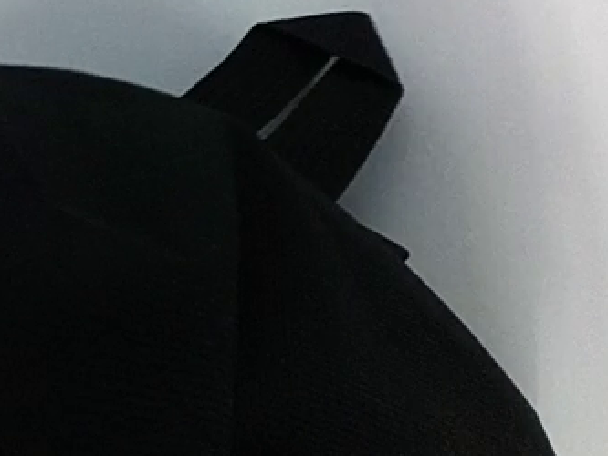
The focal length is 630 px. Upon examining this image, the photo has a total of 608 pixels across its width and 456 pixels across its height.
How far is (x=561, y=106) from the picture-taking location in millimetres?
178

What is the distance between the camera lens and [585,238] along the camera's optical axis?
0.569 feet

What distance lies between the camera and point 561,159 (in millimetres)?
177

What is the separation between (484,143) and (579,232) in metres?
0.039

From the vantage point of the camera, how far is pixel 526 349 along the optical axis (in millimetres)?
176

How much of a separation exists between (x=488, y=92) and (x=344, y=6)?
0.179ft

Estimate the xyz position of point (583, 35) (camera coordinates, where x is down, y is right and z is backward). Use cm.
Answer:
(-5.8, 8.8, -17.7)

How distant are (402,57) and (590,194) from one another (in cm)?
7.1

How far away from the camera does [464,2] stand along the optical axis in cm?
18.8

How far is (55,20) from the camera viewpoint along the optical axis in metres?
0.228

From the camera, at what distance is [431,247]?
185mm

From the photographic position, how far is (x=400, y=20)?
0.193m

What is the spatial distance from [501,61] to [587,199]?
0.049 metres

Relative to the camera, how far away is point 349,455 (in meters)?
0.079

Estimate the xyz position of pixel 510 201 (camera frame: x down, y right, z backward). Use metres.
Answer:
(-0.007, 0.061, -0.180)

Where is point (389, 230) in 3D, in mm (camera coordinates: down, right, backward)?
(1, 26, -189)
